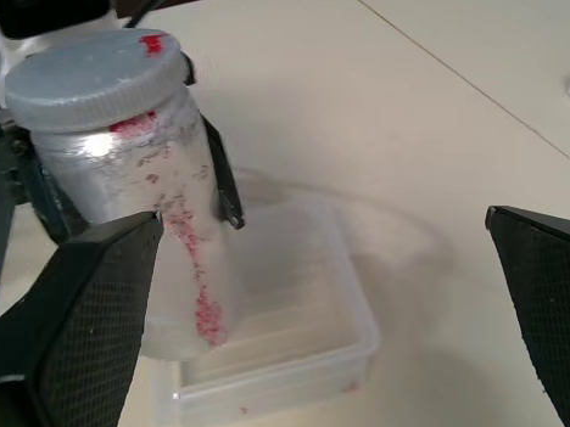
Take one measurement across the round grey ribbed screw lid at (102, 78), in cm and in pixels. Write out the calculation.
True size ≈ 5.0 cm
Edge pixels: (11, 111), (180, 51)
Size in the image = √((180 − 11)² + (111 − 51)²) = 179 px
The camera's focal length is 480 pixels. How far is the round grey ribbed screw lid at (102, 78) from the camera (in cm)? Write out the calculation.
Depth = focal length × true size / size in the image = 480 × 5.0 / 179 = 13.4 cm
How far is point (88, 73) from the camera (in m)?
0.137
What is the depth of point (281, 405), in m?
0.238
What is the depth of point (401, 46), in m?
0.529
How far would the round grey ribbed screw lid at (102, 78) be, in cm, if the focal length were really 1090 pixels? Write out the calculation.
Depth = focal length × true size / size in the image = 1090 × 5.0 / 179 = 30.4 cm
